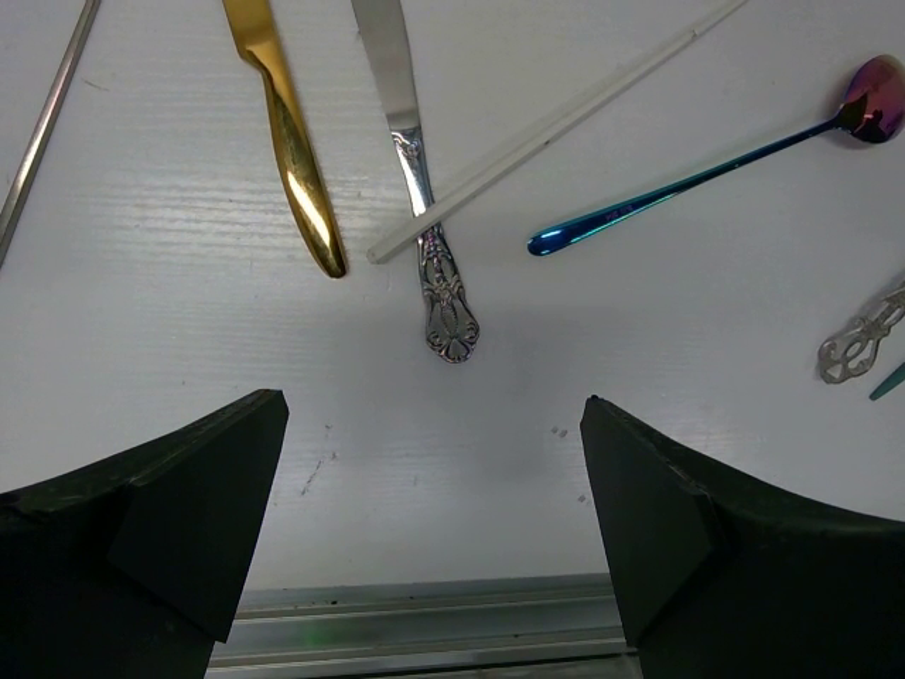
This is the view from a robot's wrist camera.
Measured along the approach axis, the fingertips are short of the thin silver stick seen at column 17, row 197 by 4.7 in.
Counting only the direction the gripper points, the pale thin stick seen at column 535, row 137 is ahead of the jaw tips by 6.1 in.
Moving straight along its axis, the tool tip reaches the level of the silver knife seen at column 454, row 331 after 3.8 in.
Right now, the ornate handle seen at column 846, row 354 is 10.5 in from the gripper tips.
In the photo, the thin silver stick seen at column 17, row 197 is found to the left of the gripper.
